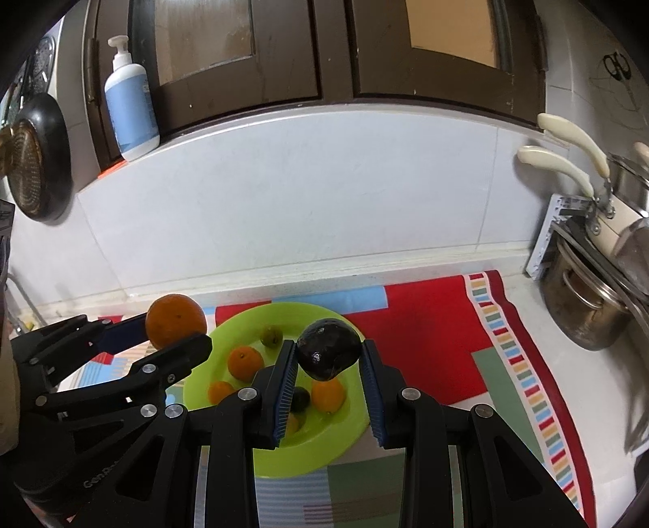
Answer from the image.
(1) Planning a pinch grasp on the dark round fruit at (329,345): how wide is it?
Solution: 3.0 centimeters
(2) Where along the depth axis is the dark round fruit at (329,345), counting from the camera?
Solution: 10.8 centimeters
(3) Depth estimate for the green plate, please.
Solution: 19.7 centimeters
